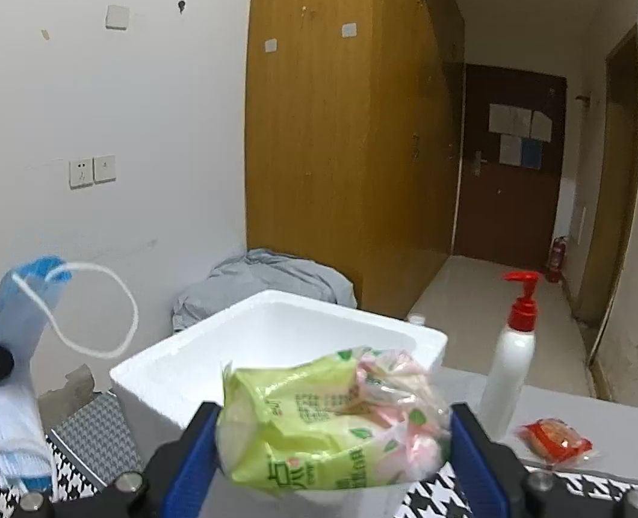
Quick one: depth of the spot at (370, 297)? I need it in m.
It's 1.643 m away.
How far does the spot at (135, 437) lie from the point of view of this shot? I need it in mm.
About 210 mm.
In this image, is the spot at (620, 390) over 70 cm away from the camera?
Yep.
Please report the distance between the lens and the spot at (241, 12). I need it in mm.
It's about 1370 mm away.
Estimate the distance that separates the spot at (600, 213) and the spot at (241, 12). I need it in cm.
Close to 254.0 cm.
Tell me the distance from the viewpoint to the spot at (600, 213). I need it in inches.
Around 81.1 in.
